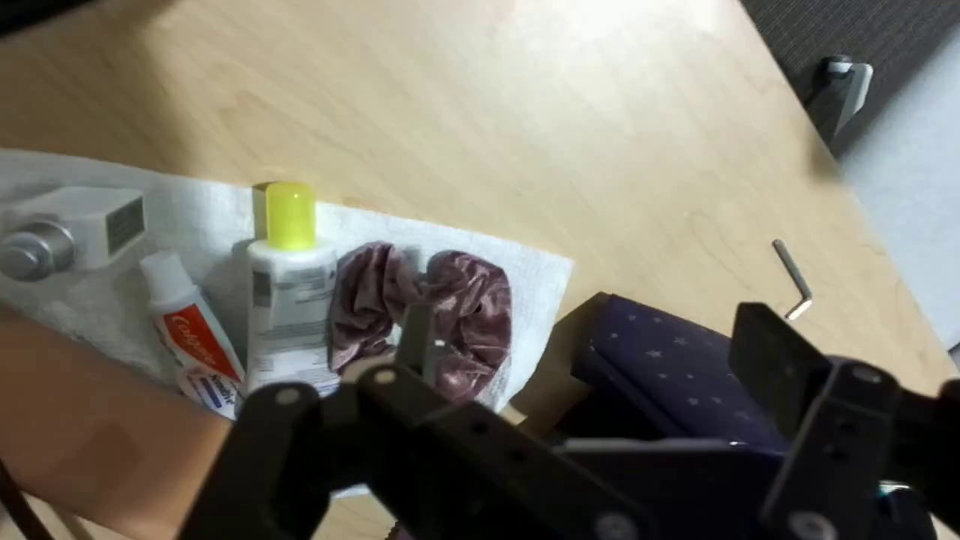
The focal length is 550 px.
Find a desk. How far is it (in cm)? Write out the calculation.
Location: (600, 127)
Edges: (33, 29), (856, 202)
Size in the image = √((856 - 33)² + (202 - 29)²) = 841 px
True size ≈ 45.4 cm
Distance = focal length · true size / size in the image = 550 · 45.4 / 841 = 29.7 cm
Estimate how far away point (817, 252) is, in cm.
36.7
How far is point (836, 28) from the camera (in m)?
1.104
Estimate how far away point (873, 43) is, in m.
1.136
